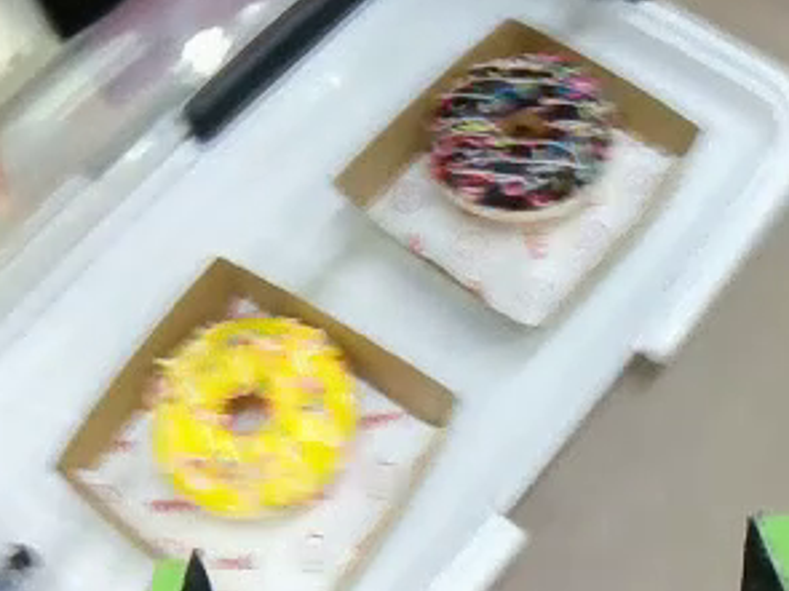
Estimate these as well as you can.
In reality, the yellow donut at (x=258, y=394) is 9.2cm wide.
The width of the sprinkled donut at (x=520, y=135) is 8.8cm.
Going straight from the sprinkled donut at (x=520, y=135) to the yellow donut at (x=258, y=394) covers 17.6cm.
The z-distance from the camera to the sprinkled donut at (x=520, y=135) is 46.8cm.
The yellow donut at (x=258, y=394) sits 42.8cm from the camera.
